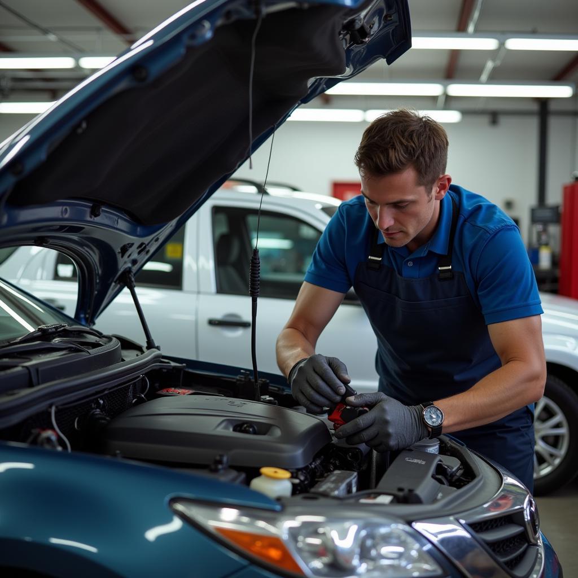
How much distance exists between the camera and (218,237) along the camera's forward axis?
3.56 m

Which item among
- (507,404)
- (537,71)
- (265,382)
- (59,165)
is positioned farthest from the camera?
(537,71)

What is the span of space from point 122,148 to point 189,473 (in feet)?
2.50

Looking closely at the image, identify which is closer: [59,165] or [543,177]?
[59,165]

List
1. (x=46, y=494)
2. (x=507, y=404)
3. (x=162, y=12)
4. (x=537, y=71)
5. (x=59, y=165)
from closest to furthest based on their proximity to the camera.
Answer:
(x=46, y=494), (x=59, y=165), (x=507, y=404), (x=162, y=12), (x=537, y=71)

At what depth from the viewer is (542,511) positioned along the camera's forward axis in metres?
3.12

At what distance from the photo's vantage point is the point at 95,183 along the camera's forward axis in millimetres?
1516

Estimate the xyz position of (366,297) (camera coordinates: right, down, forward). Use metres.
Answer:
(0.24, 0.03, 1.99)

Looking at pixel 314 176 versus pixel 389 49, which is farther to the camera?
pixel 314 176

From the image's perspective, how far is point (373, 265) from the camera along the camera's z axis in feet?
6.34

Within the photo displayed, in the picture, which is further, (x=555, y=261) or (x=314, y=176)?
(x=314, y=176)

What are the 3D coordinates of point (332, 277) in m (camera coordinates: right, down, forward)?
(0.14, -0.04, 2.04)

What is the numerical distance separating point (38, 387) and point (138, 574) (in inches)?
17.8

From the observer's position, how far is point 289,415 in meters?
1.48

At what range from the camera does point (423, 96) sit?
11906 millimetres

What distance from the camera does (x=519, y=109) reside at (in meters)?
11.8

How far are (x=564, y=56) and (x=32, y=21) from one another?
25.6 feet

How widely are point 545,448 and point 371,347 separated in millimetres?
1074

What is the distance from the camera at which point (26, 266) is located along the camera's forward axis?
139 inches

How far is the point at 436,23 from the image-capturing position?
27.4ft

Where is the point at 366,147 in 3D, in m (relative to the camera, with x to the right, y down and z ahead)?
(0.21, -0.38, 1.69)

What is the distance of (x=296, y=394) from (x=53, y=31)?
894cm

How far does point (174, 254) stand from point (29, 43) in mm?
8224
